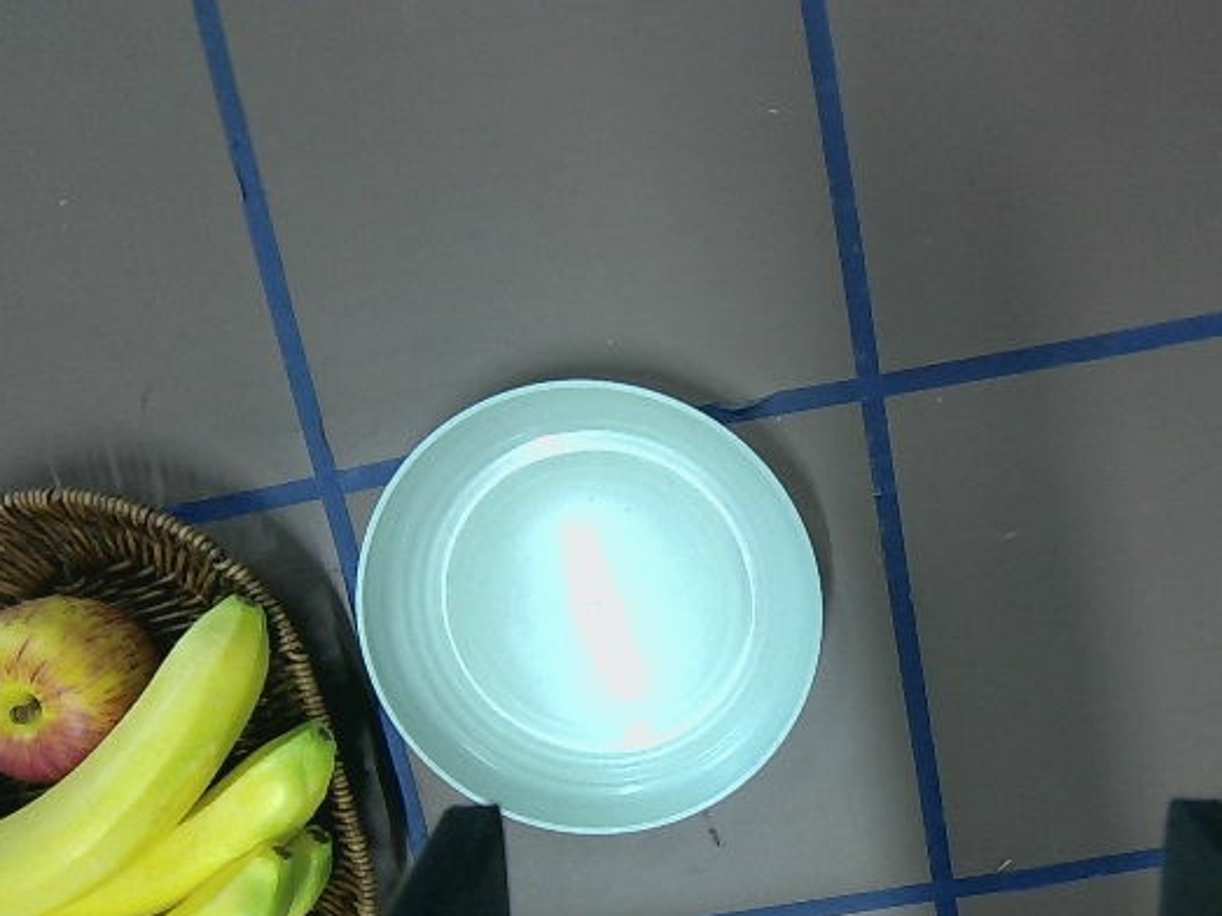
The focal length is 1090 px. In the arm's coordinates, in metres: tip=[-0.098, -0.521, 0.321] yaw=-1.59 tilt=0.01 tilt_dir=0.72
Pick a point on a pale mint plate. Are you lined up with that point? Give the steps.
Pale mint plate: pixel (592, 618)
Going straight down, the gripper lands at: (802, 500)
Gap right in the picture ≈ -0.092 m
Gap up in the picture ≈ -0.050 m
Picture right, in the arm's axes = (cos(yaw), sin(yaw)) = (cos(-1.59), sin(-1.59)) = (-0.019, -1.000)
Picture up, in the arm's axes = (-sin(yaw), cos(yaw)) = (1.000, -0.019)
Move = gap right * picture right + gap up * picture up = -0.092 * (-0.019, -1.000) + (-0.050) * (1.000, -0.019) = (-0.048, 0.093) m
New position = tip + move = (-0.098, -0.521) + (-0.048, 0.093) = (-0.146, -0.428) m
Length of the move = sqrt((-0.048)^2 + 0.093^2) = 0.105 m
Lined up (within 0.02 m)? 0.105 >= 0.02, so no
